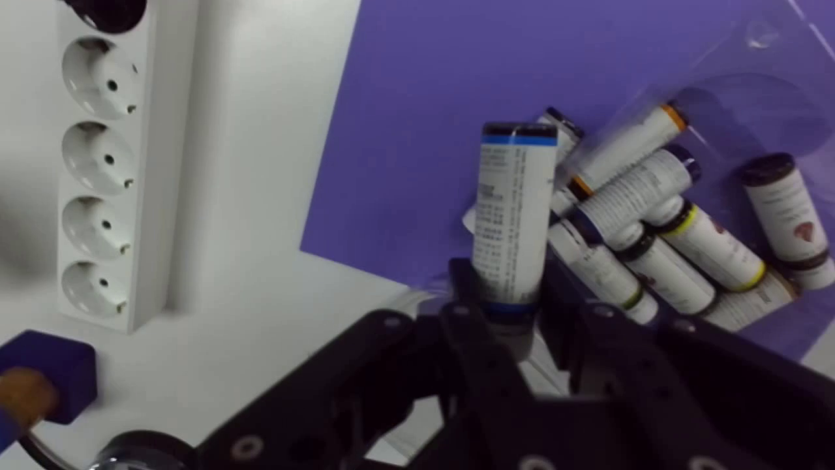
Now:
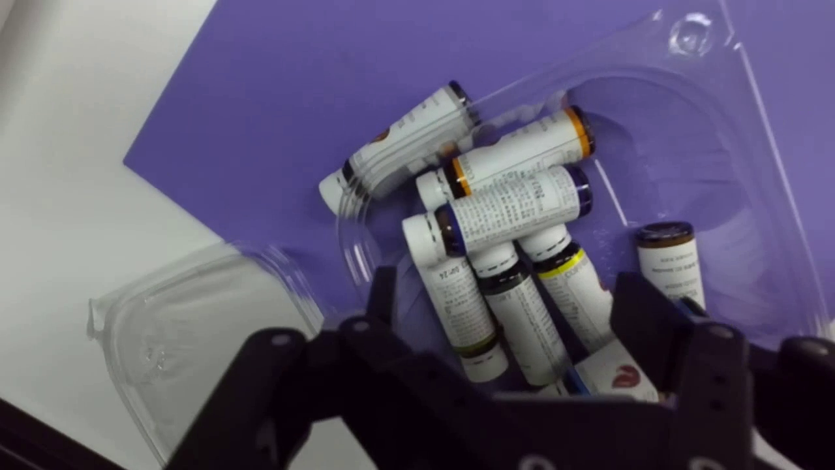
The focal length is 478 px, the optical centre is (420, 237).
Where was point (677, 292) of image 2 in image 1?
[789, 215]
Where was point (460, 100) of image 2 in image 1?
[561, 122]
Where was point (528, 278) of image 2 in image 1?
[656, 239]
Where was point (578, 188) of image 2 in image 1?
[685, 164]
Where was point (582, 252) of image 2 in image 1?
[695, 206]
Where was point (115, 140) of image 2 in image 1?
[292, 234]
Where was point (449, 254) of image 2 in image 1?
[592, 249]
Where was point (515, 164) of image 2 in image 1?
[624, 159]
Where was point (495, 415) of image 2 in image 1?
on the gripper
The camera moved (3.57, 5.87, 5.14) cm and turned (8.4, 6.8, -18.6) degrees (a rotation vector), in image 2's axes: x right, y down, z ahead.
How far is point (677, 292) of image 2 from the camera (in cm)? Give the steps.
Match in image 1: (789, 215)
Lens distortion: small
Without the rotation = (789, 215) rotated by (-8.4, -6.8, 18.6) degrees = (691, 387)
Parallax in y = 387 - 292 = 95 px
Pixels from centre = 387 - 237 = 150 px
Depth = (focal length × move down - pixels from centre × move ahead) / parallax = (478 × 5.87 - 150 × 5.14) / 95 = (2805.86 - 771) / 95 = 2034.86 / 95 = 21.4 cm
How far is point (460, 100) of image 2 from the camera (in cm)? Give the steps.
Match in image 1: (561, 122)
Lens distortion: small
Without the rotation = (561, 122) rotated by (-8.4, -6.8, 18.6) degrees = (517, 235)
Parallax in y = 235 - 100 = 135 px
Pixels from centre = 235 - 237 = -2 px
Depth = (focal length × move down - pixels from centre × move ahead) / parallax = (478 × 5.87 - (-2) × 5.14) / 135 = (2805.86 - (-10.28)) / 135 = 2816.14 / 135 = 20.9 cm
